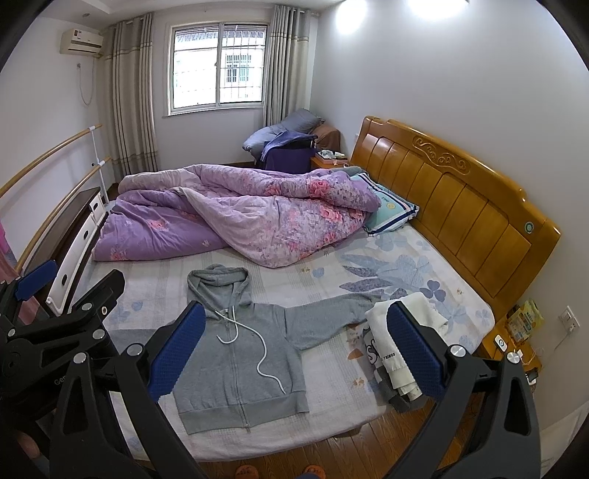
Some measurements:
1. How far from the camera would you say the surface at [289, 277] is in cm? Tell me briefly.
Approximately 93.8 centimeters.
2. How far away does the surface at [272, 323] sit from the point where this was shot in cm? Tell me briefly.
73.7 centimeters or so.
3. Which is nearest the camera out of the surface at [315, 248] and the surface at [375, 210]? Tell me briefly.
It looks like the surface at [315, 248] is nearer.
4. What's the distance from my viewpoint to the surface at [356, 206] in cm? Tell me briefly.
118.8 centimeters, roughly.
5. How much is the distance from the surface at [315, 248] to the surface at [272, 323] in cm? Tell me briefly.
It comes to 45.5 centimeters.
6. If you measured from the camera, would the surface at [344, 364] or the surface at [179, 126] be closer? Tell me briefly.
the surface at [344, 364]
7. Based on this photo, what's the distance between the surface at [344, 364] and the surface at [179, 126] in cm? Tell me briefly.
My estimate is 341.5 centimeters.
